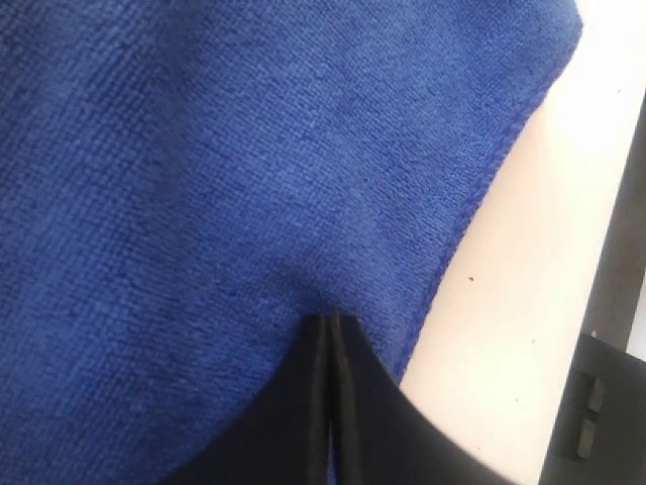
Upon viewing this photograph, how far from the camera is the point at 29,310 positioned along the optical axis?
3.27 inches

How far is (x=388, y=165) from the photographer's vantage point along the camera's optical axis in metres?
0.128

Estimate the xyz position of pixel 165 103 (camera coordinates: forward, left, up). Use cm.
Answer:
(9.2, 2.9, 2.1)

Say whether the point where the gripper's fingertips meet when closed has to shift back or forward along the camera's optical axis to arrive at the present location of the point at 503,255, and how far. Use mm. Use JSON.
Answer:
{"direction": "forward", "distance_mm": 58}

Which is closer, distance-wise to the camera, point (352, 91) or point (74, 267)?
point (74, 267)

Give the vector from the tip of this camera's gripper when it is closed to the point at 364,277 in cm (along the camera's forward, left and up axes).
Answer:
(0.2, -0.9, 1.8)

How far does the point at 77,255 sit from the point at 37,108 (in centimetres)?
2.5

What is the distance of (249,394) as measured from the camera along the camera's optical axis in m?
0.106

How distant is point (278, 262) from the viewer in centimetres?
11.0

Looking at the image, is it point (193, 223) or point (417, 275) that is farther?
point (417, 275)

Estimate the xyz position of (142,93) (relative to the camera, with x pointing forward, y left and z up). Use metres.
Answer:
(0.088, 0.031, 0.022)

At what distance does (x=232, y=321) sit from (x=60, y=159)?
0.046 metres

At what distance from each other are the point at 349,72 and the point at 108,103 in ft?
0.187

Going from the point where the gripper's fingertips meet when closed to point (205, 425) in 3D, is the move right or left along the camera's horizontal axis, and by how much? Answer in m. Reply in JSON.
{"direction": "left", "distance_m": 0.025}

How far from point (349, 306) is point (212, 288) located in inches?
1.34

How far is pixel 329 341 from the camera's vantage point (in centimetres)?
10.1

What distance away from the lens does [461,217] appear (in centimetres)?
14.0

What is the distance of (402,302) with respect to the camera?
0.131 meters

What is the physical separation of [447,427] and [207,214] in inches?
4.37

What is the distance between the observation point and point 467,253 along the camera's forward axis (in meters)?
0.169

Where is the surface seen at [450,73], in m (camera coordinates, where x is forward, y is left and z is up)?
(0.138, -0.036, 0.041)

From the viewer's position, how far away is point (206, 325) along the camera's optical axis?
102 millimetres

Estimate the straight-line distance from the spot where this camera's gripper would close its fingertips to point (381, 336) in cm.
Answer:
1.5

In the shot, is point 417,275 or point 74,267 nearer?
point 74,267
